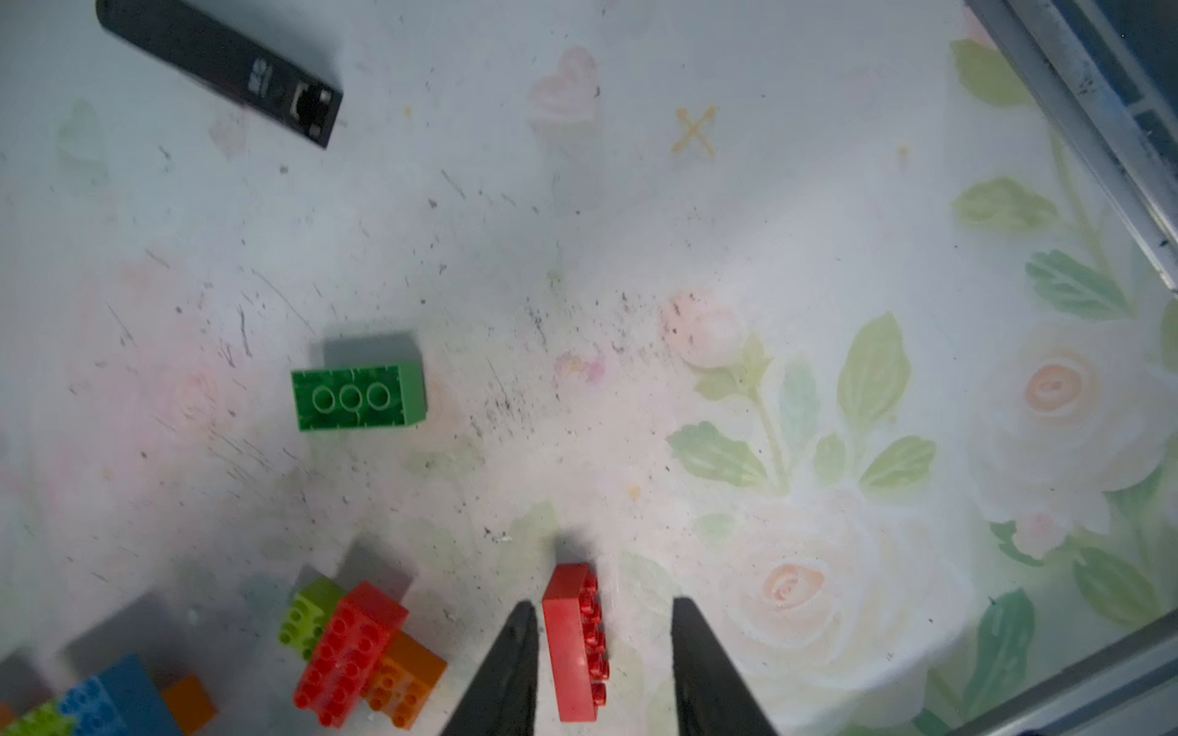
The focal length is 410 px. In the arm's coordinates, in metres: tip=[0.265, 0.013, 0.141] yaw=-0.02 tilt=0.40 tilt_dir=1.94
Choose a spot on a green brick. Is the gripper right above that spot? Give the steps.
Green brick: at (358, 398)
Spot straight below the gripper: (636, 454)
Error right in the picture ~ -0.155 m
Error up in the picture ~ 0.027 m
Picture right, in the arm's axes = (cos(yaw), sin(yaw)) = (cos(-0.02), sin(-0.02)) = (1.000, -0.020)
Picture up, in the arm's axes = (-sin(yaw), cos(yaw)) = (0.020, 1.000)
Move = error right * picture right + error up * picture up = -0.155 * (1.000, -0.020) + 0.027 * (0.020, 1.000) = (-0.154, 0.030) m
Goal = tip + move = (0.265, 0.013) + (-0.154, 0.030) = (0.111, 0.043) m
Distance to move = sqrt((-0.154)**2 + 0.030**2) = 0.157 m
Lined up (within 0.02 m)? 0.157 >= 0.02, so no
